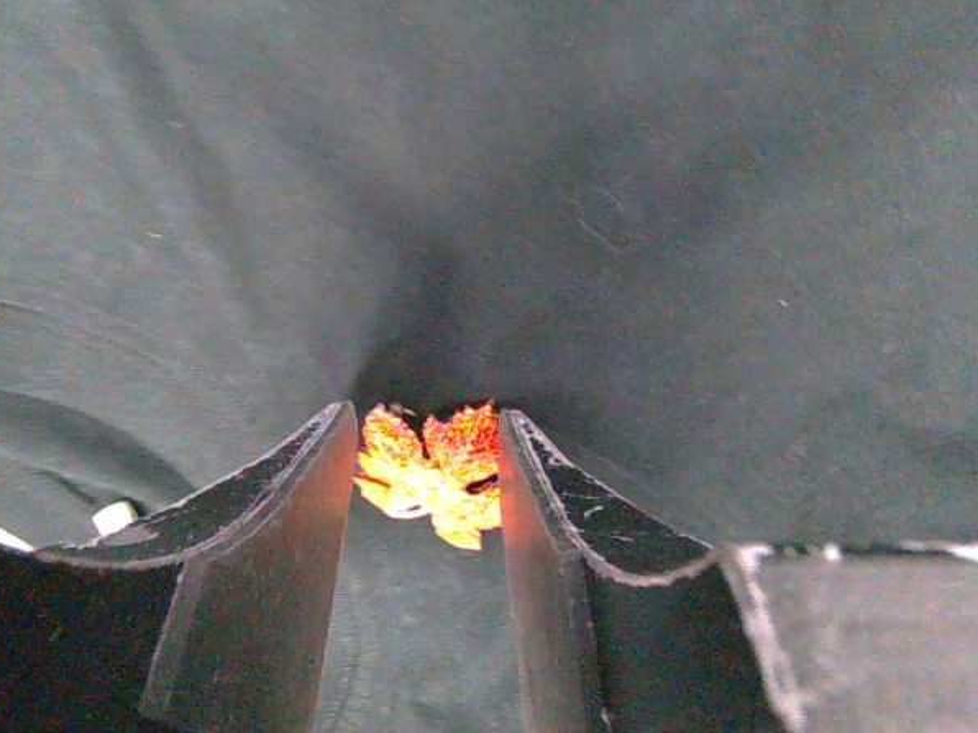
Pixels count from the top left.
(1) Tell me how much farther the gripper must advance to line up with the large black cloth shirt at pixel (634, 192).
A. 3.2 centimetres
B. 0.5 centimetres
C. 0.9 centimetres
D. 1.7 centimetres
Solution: A. 3.2 centimetres
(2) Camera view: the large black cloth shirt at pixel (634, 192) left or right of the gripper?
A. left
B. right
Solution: B. right
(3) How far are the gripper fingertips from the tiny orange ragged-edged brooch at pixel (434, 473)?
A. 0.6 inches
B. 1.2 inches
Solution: A. 0.6 inches
